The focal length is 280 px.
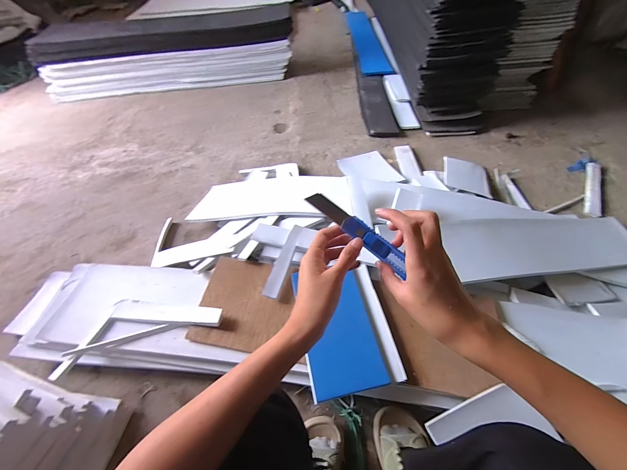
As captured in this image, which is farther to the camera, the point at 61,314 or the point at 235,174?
the point at 235,174

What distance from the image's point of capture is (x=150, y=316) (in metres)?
0.68

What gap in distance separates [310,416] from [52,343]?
0.64 m

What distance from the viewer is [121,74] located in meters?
1.60

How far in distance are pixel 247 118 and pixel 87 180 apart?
74.4 centimetres

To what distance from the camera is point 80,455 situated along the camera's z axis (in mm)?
537

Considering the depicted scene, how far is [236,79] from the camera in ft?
5.33

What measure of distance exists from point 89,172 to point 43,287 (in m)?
0.59

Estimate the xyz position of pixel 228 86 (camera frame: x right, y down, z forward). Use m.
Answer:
(-0.504, -0.879, 1.632)

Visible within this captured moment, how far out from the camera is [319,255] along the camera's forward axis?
11.93 inches

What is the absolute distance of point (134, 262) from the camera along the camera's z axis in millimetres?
879

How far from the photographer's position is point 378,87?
1.44m

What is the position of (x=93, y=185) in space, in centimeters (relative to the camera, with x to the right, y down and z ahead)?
(-89.5, -20.3, 112.4)

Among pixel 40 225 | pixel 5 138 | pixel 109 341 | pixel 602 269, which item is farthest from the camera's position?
pixel 5 138

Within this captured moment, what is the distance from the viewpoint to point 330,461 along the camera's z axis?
51.5cm

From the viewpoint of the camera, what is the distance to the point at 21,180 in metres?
1.16

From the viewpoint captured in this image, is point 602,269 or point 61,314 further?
point 602,269

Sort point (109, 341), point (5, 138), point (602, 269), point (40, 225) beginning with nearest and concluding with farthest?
point (109, 341) < point (602, 269) < point (40, 225) < point (5, 138)

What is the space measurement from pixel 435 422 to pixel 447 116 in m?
1.13

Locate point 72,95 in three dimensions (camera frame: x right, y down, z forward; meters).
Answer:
(-1.378, -0.798, 1.577)

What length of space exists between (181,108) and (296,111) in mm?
622

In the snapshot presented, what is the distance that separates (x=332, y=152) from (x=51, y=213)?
3.637 ft

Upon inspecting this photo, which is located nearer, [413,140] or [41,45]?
[413,140]
